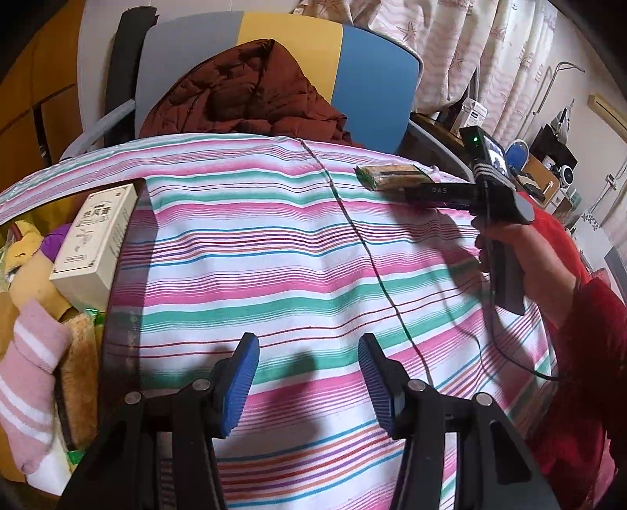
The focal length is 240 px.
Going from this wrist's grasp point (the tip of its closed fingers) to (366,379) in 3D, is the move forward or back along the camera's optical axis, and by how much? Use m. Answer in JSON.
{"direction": "back", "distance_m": 0.028}

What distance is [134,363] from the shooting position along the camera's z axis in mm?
112

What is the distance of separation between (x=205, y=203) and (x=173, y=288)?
0.332 feet

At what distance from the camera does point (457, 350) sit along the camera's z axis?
17.8 centimetres

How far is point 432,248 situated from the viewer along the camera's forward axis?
0.260m

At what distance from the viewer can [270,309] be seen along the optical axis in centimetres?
16.9

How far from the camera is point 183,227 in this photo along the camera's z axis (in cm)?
19.9

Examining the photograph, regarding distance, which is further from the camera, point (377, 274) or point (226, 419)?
point (377, 274)

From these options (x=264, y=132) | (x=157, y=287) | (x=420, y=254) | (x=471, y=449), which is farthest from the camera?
(x=264, y=132)

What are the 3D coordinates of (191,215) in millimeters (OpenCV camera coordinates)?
(-113, -55, 208)

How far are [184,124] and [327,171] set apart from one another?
0.614 meters

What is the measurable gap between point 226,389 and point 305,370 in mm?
79

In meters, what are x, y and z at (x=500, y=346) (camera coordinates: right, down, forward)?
(0.209, 0.079, 0.191)

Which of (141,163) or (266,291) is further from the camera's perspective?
(141,163)

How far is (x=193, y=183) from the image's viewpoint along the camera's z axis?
240 millimetres

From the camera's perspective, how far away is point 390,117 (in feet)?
2.647

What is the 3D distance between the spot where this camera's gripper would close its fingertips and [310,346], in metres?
0.032

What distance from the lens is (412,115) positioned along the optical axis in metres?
0.995

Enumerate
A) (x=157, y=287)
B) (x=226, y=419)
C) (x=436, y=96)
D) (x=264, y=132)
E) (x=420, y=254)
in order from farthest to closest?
1. (x=436, y=96)
2. (x=264, y=132)
3. (x=420, y=254)
4. (x=157, y=287)
5. (x=226, y=419)

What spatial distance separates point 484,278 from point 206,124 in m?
0.836

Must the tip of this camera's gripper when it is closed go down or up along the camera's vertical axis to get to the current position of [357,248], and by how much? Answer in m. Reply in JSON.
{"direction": "up", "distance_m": 0.058}

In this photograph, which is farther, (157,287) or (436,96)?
(436,96)

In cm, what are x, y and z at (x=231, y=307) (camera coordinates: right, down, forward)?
(-5.4, 2.4, 16.3)

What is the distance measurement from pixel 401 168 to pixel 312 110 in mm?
445

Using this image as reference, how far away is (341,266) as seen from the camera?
0.695 ft

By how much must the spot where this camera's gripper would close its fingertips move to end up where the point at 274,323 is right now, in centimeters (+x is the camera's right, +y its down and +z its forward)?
(-2.3, 0.0, 3.2)
